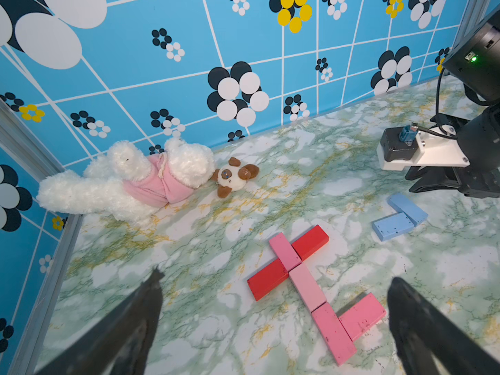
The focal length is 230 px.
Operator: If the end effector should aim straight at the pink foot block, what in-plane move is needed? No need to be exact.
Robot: Right: 13 centimeters, down: 24 centimeters
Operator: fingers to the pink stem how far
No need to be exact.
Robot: 30 centimeters
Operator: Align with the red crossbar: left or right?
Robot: Right
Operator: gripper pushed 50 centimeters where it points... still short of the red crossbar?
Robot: Nope
